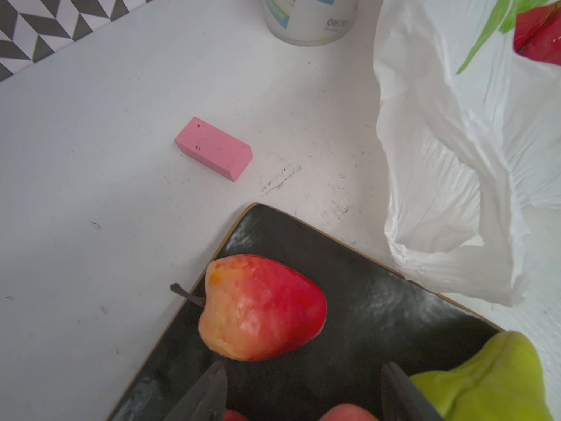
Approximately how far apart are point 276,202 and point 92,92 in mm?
229

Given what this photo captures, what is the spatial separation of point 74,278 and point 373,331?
0.222 meters

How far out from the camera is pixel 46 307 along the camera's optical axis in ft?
0.622

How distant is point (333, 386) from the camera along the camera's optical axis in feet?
0.447

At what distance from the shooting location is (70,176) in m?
0.237

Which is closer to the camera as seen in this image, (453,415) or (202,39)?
(453,415)

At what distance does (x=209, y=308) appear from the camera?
0.123 meters

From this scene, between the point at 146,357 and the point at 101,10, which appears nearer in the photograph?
the point at 146,357

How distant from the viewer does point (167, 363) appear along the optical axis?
153 mm

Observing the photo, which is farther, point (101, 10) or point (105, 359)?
point (101, 10)

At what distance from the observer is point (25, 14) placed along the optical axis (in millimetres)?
297

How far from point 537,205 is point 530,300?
68 mm

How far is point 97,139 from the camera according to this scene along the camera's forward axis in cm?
25.2

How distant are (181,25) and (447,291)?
1.196 ft

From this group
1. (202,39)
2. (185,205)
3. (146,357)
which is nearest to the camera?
(146,357)

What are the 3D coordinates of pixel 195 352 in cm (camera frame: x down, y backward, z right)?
(8.5, -15.4, -5.4)

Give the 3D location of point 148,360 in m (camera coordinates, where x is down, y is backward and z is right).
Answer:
(0.088, -0.153, -0.082)

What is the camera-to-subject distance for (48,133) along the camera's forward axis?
0.261 meters

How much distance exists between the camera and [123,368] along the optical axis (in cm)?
16.6

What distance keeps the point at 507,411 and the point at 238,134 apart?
24.0 cm

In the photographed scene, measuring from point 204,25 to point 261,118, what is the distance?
0.493 ft

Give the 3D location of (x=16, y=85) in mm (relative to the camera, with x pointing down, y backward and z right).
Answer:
(-120, -291, -274)

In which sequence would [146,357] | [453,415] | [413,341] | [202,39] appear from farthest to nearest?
1. [202,39]
2. [146,357]
3. [413,341]
4. [453,415]
